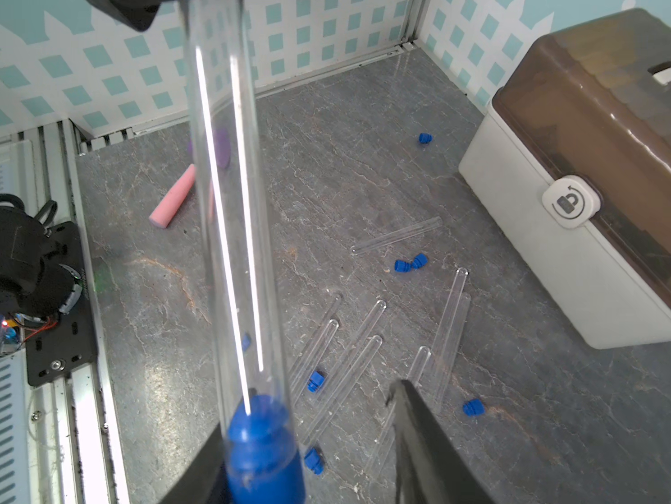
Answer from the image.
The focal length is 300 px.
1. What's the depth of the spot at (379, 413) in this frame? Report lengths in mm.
Its depth is about 373 mm.
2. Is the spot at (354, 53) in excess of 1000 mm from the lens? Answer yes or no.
no
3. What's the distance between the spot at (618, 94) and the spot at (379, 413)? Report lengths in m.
I get 0.408 m.
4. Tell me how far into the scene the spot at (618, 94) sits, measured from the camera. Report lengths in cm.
Roughly 31.0 cm.
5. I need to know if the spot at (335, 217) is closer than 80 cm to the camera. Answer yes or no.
yes
